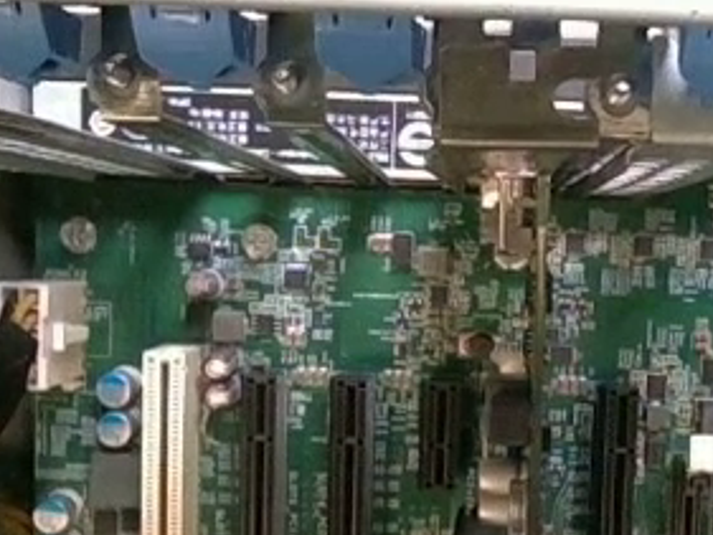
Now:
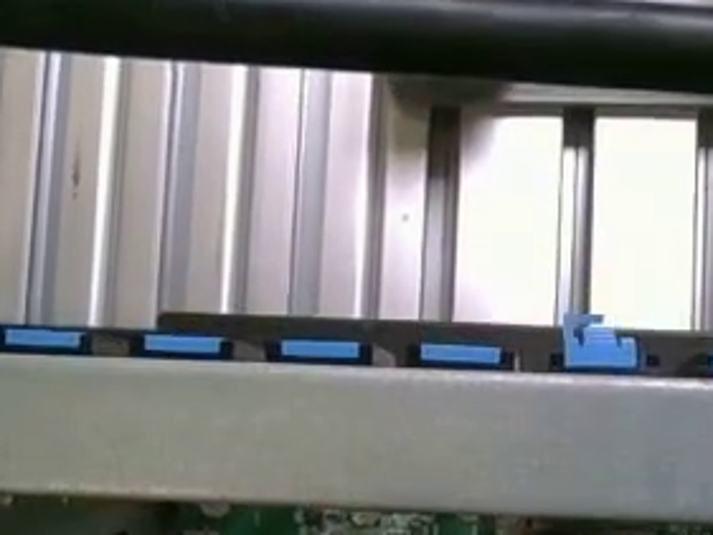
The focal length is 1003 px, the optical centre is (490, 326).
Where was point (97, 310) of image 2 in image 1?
out of view
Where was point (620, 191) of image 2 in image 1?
out of view
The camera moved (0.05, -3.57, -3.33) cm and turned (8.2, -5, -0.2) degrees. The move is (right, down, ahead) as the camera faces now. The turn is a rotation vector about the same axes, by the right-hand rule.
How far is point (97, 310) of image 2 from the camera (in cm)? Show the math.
In image 1: out of view, so can't triangulate
Depth ≈ 29.1 cm
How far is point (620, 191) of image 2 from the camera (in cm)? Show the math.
In image 1: out of view, so can't triangulate
Depth ≈ 29.1 cm
